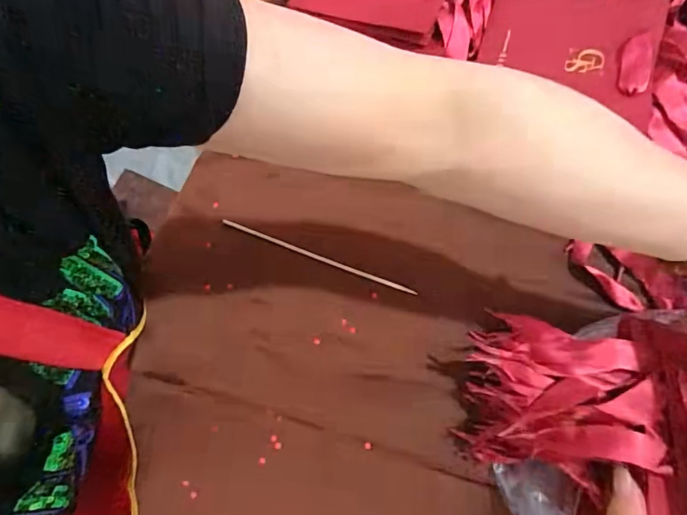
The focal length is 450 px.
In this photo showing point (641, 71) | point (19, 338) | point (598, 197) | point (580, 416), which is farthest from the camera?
point (641, 71)

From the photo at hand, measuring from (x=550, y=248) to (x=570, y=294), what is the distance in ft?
0.156

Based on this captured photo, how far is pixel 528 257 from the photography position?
0.449 m

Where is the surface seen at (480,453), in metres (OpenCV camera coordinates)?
(0.112, 0.163, 0.378)

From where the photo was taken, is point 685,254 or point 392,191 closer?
point 685,254

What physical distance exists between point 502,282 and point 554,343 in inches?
3.45

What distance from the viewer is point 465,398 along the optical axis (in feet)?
1.297

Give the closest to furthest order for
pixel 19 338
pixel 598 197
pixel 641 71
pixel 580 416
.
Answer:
pixel 19 338 → pixel 598 197 → pixel 580 416 → pixel 641 71

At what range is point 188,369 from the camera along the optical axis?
394 mm

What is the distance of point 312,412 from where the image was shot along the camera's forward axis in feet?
1.281

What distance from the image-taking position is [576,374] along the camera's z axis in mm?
323

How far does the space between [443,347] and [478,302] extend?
5.2cm

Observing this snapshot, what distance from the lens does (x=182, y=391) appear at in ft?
1.275

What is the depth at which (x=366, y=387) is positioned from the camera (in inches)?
15.71

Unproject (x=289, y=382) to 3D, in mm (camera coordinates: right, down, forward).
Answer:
(-49, 113, 401)

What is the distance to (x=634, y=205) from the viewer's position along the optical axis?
0.234 metres

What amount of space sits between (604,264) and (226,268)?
0.353 m

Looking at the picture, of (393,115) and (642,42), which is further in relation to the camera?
(642,42)

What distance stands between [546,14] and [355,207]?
0.821 feet

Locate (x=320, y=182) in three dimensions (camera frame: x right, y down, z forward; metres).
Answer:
(-0.023, -0.075, 0.448)

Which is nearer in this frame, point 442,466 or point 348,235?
point 442,466

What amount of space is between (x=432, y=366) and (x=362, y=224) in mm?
153

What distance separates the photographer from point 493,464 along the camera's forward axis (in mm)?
377
